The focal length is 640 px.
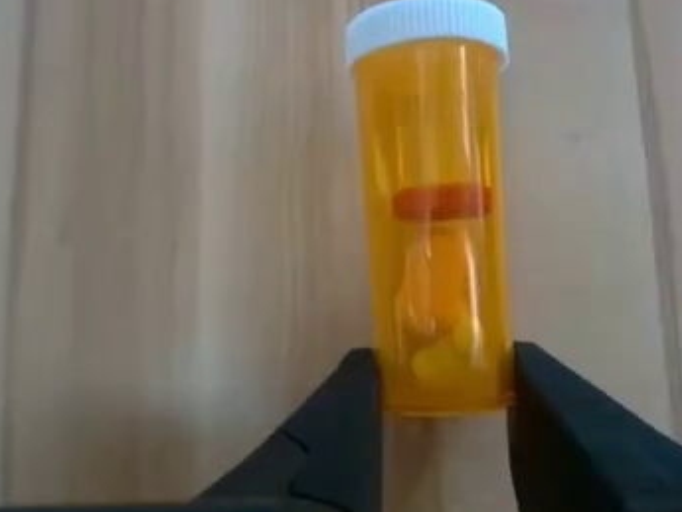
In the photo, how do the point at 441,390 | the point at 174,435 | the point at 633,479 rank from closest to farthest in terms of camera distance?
the point at 633,479 < the point at 441,390 < the point at 174,435

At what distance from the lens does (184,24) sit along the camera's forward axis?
5.04 inches

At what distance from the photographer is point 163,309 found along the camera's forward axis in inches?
4.67

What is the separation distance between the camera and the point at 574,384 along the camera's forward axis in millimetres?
86

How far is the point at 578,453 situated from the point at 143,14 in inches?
4.43

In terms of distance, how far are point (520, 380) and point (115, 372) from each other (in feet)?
0.235

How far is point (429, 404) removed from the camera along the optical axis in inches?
3.71

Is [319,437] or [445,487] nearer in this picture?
[319,437]

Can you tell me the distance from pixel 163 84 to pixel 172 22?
0.013m

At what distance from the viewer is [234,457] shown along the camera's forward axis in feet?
0.374

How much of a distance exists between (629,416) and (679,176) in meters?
0.065

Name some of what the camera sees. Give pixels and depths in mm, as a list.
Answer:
- orange medicine bottle (439, 224): 96 mm

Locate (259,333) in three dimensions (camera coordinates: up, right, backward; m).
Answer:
(-0.014, -0.015, -0.117)

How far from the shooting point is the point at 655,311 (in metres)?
0.116

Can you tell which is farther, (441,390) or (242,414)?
(242,414)

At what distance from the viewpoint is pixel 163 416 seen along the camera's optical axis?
115 millimetres

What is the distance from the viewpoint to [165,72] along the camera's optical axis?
127 mm

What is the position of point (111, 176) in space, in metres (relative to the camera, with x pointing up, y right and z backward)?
(0.015, -0.043, -0.123)
